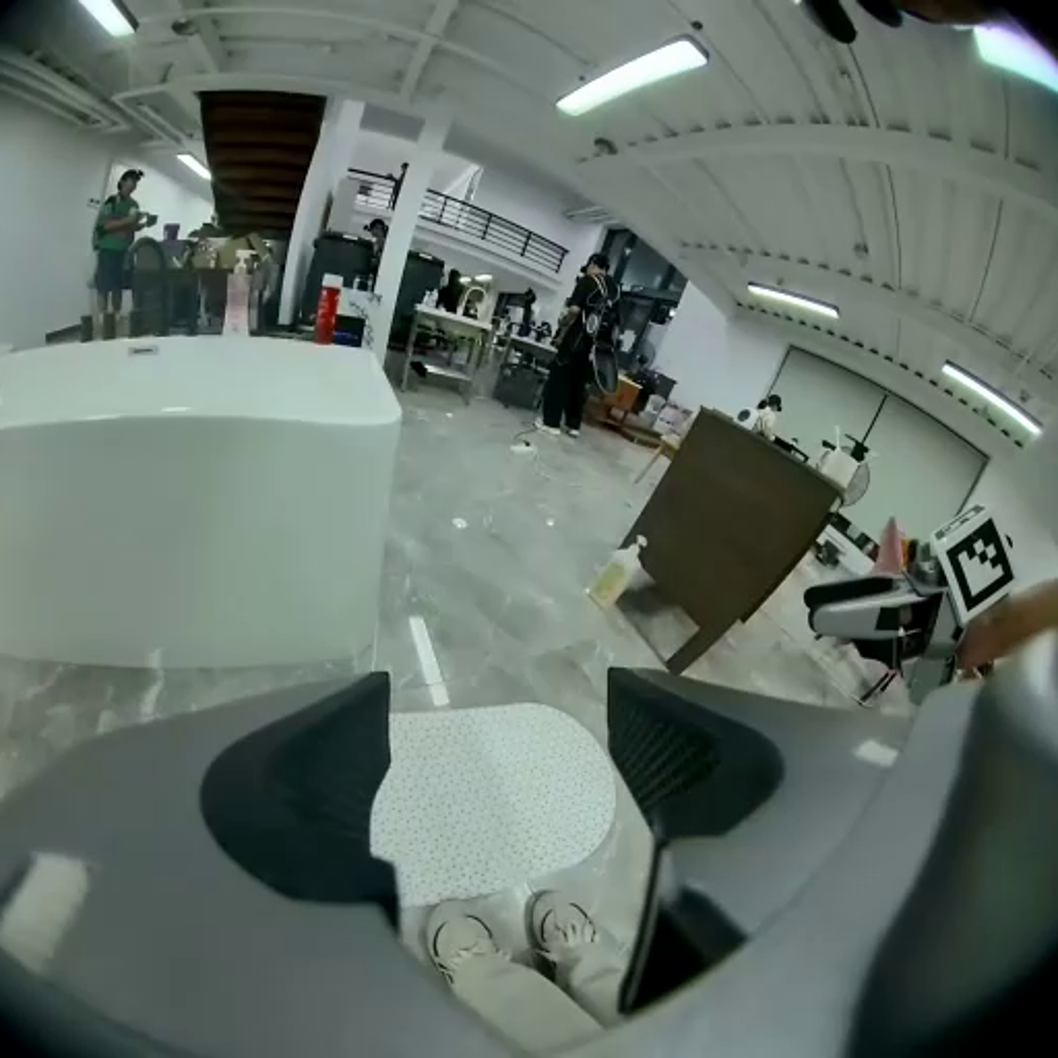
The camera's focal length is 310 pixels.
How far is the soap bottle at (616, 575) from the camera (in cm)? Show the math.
Actual size ≈ 28.9 cm
Edges: (596, 602), (645, 538)
Apparent size = sqrt((645 - 596)^2 + (602 - 538)^2) = 81 px
Depth = focal length * actual size / apparent size = 310 * 28.9 / 81 = 110.6 cm
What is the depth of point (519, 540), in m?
1.30
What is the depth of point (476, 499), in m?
1.48
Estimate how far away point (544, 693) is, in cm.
74.1
